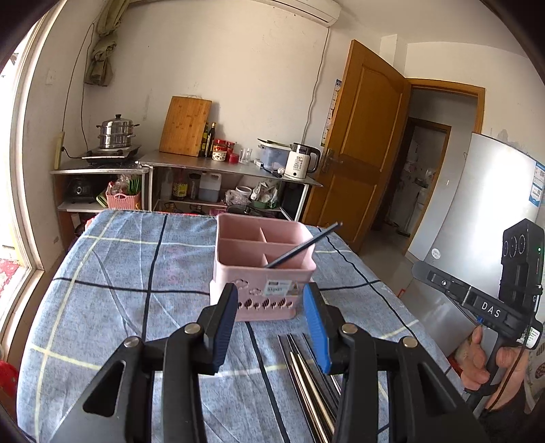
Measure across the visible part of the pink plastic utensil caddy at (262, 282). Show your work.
Physical size ≈ 16.9 cm
Edge pixels: (258, 320), (269, 218)
Size in the image = √((269 − 258)² + (320 − 218)²) = 103 px
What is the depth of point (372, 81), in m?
1.170
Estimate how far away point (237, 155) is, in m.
1.458
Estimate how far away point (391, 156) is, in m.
1.593
